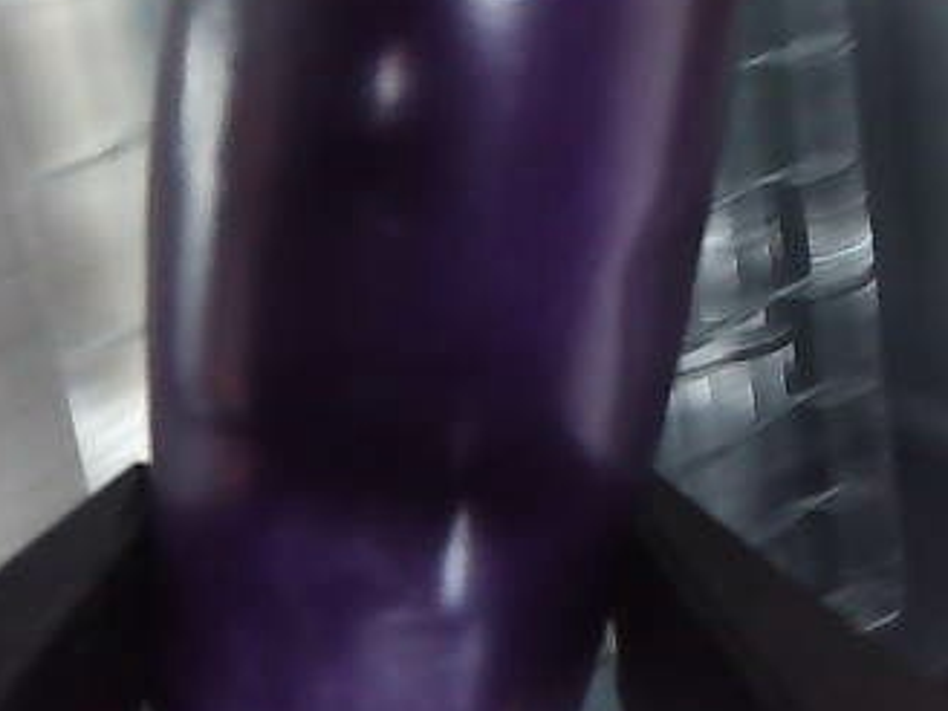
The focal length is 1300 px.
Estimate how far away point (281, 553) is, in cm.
10.1
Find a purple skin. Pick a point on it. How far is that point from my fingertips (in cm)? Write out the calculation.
Where the fingertips would meet: pixel (385, 499), depth ≈ 12.3 cm
Purple skin: pixel (446, 67), depth ≈ 8.8 cm
Forward = object depth - fingertip depth = 8.8 - 12.3 = -3.5 cm
Right of the fingertips ≈ 0.4 cm
Down from the fingertips ≈ -3.8 cm
Total distance = √(forward² + right² + down²) = √((-3.5)² + 0.4² + (-3.8)²) = 5.2 cm
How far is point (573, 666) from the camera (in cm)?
10.4
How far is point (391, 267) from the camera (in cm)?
9.3
